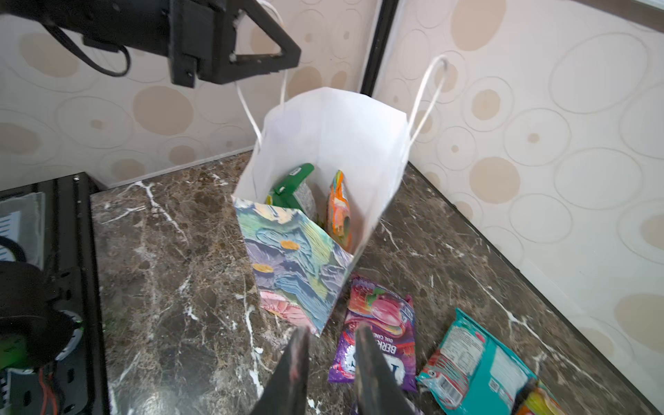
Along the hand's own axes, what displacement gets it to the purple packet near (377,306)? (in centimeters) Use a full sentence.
The TCP reaches the purple packet near (377,306) after a tool-frame translation of 7.8 cm to the right, 22.3 cm down and 20.9 cm forward.
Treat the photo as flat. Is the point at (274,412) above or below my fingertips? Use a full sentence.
In the photo, the point at (274,412) is below the fingertips.
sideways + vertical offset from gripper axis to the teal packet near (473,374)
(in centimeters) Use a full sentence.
The sideways and vertical offset from the gripper's axis to the teal packet near (473,374) is 21.6 cm to the right and 28.1 cm down.
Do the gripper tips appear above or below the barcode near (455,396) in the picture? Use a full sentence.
The gripper tips appear above the barcode near (455,396) in the picture.
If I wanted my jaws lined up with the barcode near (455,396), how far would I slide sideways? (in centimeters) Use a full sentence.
The TCP must translate sideways to align with the barcode near (455,396), by 17.8 cm to the right.
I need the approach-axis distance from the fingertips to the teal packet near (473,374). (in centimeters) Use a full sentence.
Projected onto the approach axis, the distance from the fingertips to the teal packet near (473,374) comes to 14.0 cm.
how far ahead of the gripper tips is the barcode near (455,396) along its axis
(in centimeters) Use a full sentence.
The gripper's remaining advance to be level with the barcode near (455,396) is 11.7 cm.
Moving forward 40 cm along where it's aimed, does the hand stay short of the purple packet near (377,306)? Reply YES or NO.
NO
